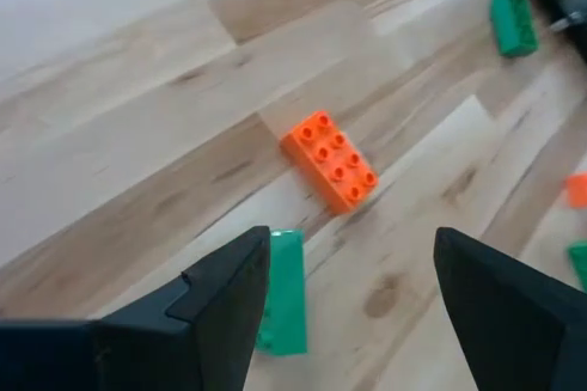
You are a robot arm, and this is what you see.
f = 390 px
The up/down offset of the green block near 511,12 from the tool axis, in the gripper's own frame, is 8.0 centimeters up.
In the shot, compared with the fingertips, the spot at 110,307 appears lower.
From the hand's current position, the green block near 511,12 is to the right.
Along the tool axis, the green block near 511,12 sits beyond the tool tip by 31.1 centimeters.
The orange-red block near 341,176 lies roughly 13.8 centimeters from the fingertips.
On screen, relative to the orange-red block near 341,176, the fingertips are lower.
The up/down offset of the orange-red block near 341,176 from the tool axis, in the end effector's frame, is 2.7 centimeters down.
